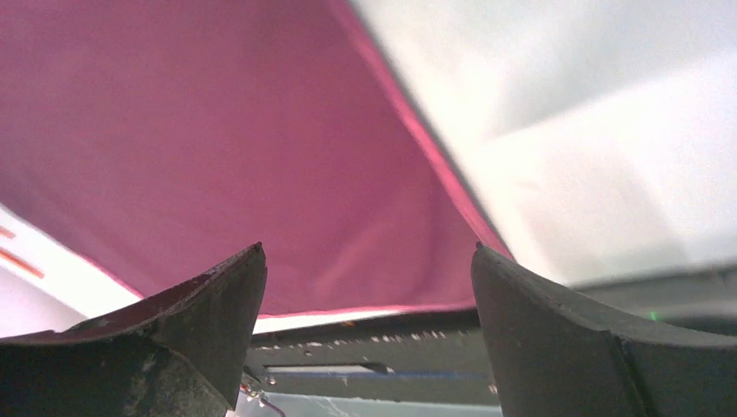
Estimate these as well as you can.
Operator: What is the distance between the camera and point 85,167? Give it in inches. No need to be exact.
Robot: around 12 in
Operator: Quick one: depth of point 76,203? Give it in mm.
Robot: around 356 mm
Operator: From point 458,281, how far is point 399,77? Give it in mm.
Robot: around 140 mm
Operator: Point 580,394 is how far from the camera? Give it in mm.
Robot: around 73 mm
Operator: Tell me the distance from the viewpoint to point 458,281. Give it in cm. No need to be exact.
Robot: around 24 cm
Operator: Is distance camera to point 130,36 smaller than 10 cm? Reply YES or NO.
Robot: NO
